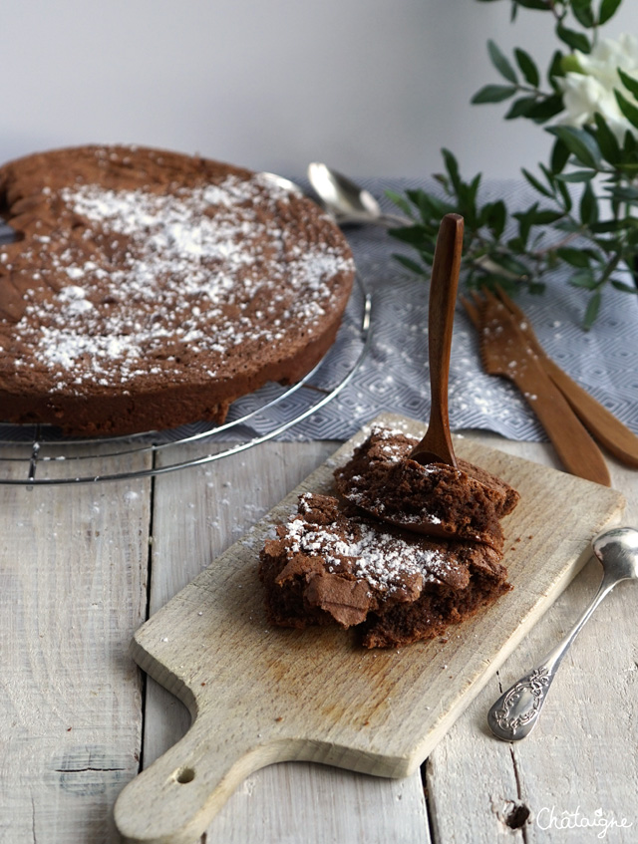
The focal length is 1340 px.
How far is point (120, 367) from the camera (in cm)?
62.6
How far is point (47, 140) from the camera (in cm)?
83.0
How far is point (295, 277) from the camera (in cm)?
69.7
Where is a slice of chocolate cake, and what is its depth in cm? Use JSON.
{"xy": [373, 575], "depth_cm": 55.1}
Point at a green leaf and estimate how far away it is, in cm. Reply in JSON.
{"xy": [578, 143], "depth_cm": 69.9}
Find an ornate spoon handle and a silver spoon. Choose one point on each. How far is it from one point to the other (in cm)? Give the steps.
Ornate spoon handle: pixel (537, 683), depth ≈ 54.9 cm
Silver spoon: pixel (349, 199), depth ≈ 82.8 cm
Gap across the image ≈ 25.5 cm
Depth gap = 82.8 − 54.9 = 27.9 cm
Straight-line distance = √(gap across the image² + depth gap²) = √(25.5² + 27.9²) = 37.8 cm
